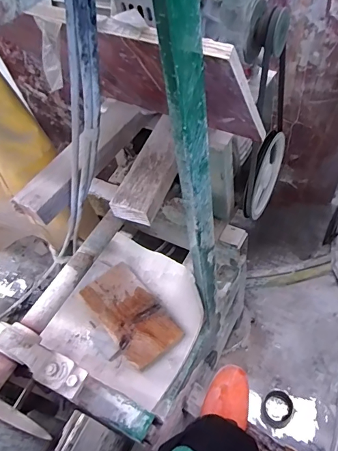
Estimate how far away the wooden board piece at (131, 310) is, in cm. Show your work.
Opposite edges: (99, 276), (161, 356)
True span ≈ 22.4 cm
Span in the image = sqrt((161 - 99)^2 + (356 - 276)^2) = 101 px
Focal length ≈ 380 px
Depth = focal length * true span / span in the image = 380 * 22.4 / 101 = 84.3 cm
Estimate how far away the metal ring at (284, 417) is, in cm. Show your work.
Opposite edges: (277, 389), (277, 428)
True span ≈ 11.1 cm
Span in the image = 428 - 389 = 39 px
Depth = focal length * true span / span in the image = 380 * 11.1 / 39 = 108.2 cm
